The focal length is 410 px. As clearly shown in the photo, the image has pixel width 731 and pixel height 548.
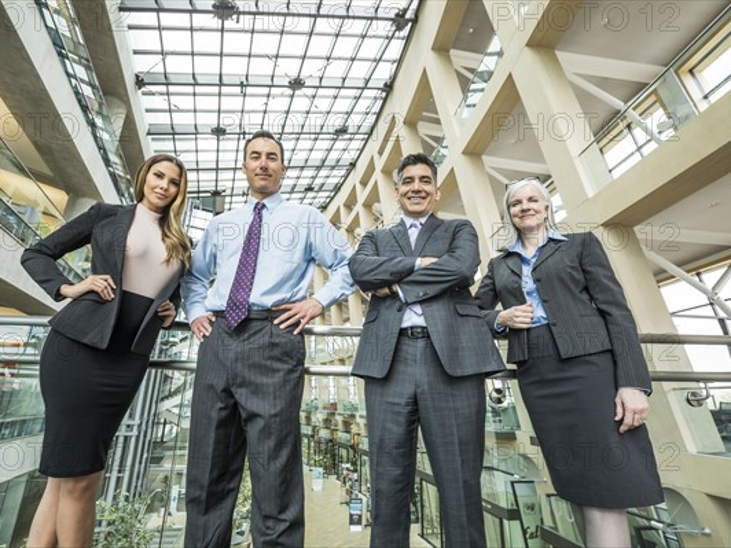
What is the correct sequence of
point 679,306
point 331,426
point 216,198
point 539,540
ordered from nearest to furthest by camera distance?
point 539,540, point 331,426, point 679,306, point 216,198

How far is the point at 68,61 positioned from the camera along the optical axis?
851 cm

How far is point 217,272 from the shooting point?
6.57 ft

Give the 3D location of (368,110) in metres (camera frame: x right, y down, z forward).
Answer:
(0.14, -7.79, 19.31)

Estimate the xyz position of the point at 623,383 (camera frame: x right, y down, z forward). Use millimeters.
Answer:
(1059, 453, 1708)

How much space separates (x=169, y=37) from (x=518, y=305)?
16.1 m

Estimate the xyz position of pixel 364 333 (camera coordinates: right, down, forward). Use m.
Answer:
(-0.01, 0.28, 1.91)

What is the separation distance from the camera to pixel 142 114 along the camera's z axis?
14743mm

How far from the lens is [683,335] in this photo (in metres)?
2.62

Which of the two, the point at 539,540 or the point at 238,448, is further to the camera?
the point at 539,540

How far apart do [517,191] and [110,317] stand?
2076 mm

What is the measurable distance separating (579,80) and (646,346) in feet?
21.5

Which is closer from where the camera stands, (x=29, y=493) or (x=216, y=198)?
(x=29, y=493)

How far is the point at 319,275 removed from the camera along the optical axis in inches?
1074

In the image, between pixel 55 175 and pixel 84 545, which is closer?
pixel 84 545

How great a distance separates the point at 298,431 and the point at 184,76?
1711cm

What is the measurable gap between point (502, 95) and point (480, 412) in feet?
28.9

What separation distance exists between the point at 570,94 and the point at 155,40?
1339 cm

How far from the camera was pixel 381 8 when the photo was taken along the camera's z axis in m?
14.1

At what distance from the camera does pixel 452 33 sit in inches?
470

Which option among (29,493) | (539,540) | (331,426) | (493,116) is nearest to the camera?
(29,493)

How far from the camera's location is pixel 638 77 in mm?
10163

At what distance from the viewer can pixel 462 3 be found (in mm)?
11139
